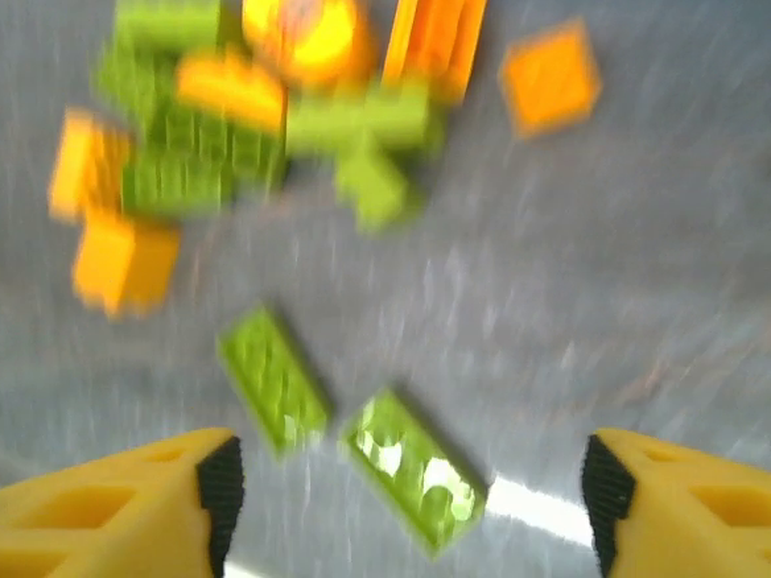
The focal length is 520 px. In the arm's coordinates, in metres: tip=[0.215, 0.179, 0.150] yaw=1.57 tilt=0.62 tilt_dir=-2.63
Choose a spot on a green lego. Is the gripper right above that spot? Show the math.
Green lego: pixel (438, 495)
Going straight down, the gripper lands at: (515, 361)
Gap right in the image ≈ -0.032 m
Gap up in the image ≈ -0.057 m
Image right, in the arm's axes = (cos(yaw), sin(yaw)) = (cos(1.57), sin(1.57)) = (0.001, 1.000)
Image up, in the arm's axes = (-sin(yaw), cos(yaw)) = (-1.000, 0.001)
Move = gap right × image right + gap up × image up = -0.032 × (0.001, 1.000) + (-0.057) × (-1.000, 0.001) = (0.057, -0.032) m
New position = tip + move = (0.215, 0.179) + (0.057, -0.032) = (0.272, 0.147) m
Length of the move = √(0.057² + (-0.032)²) = 0.065 m
Lined up (within 0.02 m)? 0.065 ≥ 0.02, so no
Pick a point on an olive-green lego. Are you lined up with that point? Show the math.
Olive-green lego: pixel (163, 185)
Going straight down, the gripper lands at: (515, 361)
Gap right in the image ≈ -0.177 m
Gap up in the image ≈ 0.086 m
Image right, in the arm's axes = (cos(yaw), sin(yaw)) = (cos(1.57), sin(1.57)) = (0.001, 1.000)
Image up, in the arm's axes = (-sin(yaw), cos(yaw)) = (-1.000, 0.001)
Move = gap right × image right + gap up × image up = -0.177 × (0.001, 1.000) + 0.086 × (-1.000, 0.001) = (-0.086, -0.177) m
New position = tip + move = (0.215, 0.179) + (-0.086, -0.177) = (0.129, 0.002) m
Length of the move = √((-0.086)² + (-0.177)²) = 0.197 m
Lined up (within 0.02 m)? 0.197 ≥ 0.02, so no
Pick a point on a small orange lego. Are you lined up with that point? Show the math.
Small orange lego: pixel (124, 261)
Going straight down, the gripper lands at: (515, 361)
Gap right in the image ≈ -0.181 m
Gap up in the image ≈ 0.045 m
Image right, in the arm's axes = (cos(yaw), sin(yaw)) = (cos(1.57), sin(1.57)) = (0.001, 1.000)
Image up, in the arm's axes = (-sin(yaw), cos(yaw)) = (-1.000, 0.001)
Move = gap right × image right + gap up × image up = -0.181 × (0.001, 1.000) + 0.045 × (-1.000, 0.001) = (-0.045, -0.181) m
New position = tip + move = (0.215, 0.179) + (-0.045, -0.181) = (0.170, -0.002) m
Length of the move = √((-0.045)² + (-0.181)²) = 0.187 m
Lined up (within 0.02 m)? 0.187 ≥ 0.02, so no
